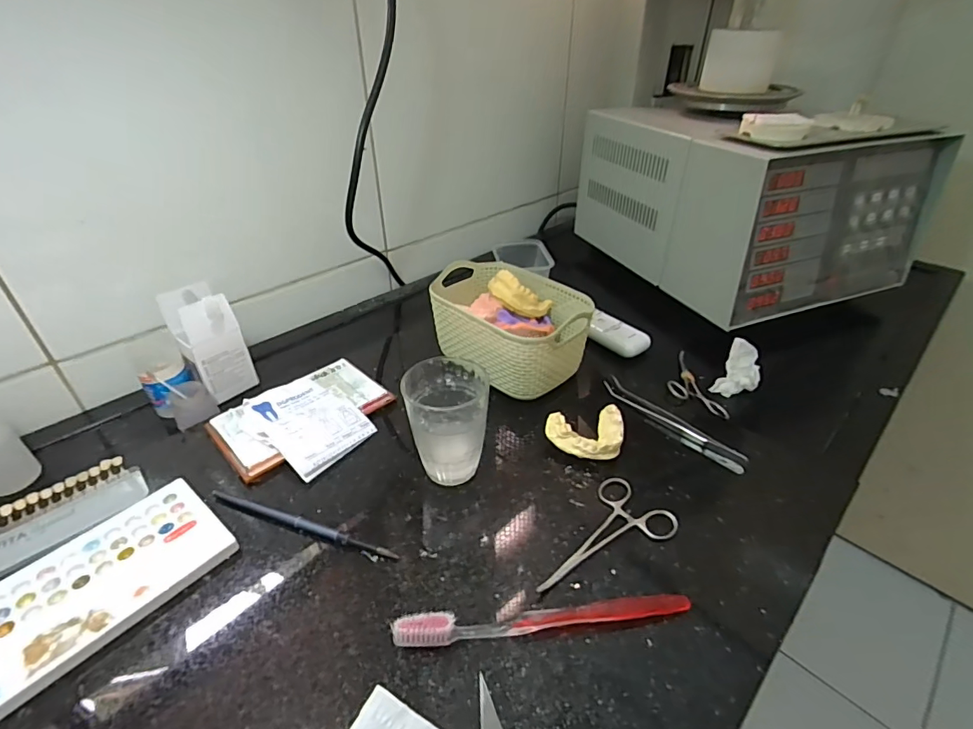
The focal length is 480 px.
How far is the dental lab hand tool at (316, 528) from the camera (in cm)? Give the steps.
Edge pixels: (212, 495), (399, 559)
Physical span parallel to the image plane ≈ 15.2 cm
Apparent span = √((399 − 212)² + (559 − 495)²) = 198 px
Distance = focal length × physical span / apparent span = 480 × 15.2 / 198 = 36.8 cm
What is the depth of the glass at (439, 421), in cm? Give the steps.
Edge pixels: (444, 356), (444, 486)
Physical span parallel to the image plane ≈ 10.9 cm
Apparent span = 486 − 356 = 130 px
Distance = focal length × physical span / apparent span = 480 × 10.9 / 130 = 40.2 cm
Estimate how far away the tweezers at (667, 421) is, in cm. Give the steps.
Edge pixels: (603, 382), (744, 466)
Physical span parallel to the image plane ≈ 15.9 cm
Apparent span = √((744 − 603)² + (466 − 382)²) = 164 px
Distance = focal length × physical span / apparent span = 480 × 15.9 / 164 = 46.5 cm
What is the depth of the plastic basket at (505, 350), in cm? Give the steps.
Edge pixels: (430, 306), (595, 306)
Physical span parallel to the image plane ≈ 18.1 cm
Apparent span = 595 − 430 = 165 px
Distance = focal length × physical span / apparent span = 480 × 18.1 / 165 = 52.7 cm
